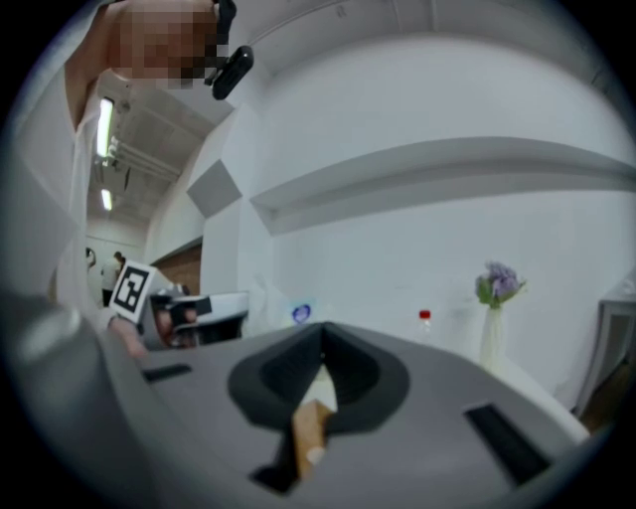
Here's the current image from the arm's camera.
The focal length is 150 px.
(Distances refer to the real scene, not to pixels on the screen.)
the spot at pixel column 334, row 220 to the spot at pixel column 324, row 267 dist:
206 mm
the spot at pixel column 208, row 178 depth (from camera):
598 mm
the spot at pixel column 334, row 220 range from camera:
626 mm
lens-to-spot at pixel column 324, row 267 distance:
613 mm
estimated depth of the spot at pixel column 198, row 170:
647 mm
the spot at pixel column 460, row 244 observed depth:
411 mm
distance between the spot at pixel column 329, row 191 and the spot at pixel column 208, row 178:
610 mm
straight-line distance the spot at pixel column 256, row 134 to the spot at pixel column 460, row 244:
1164 mm
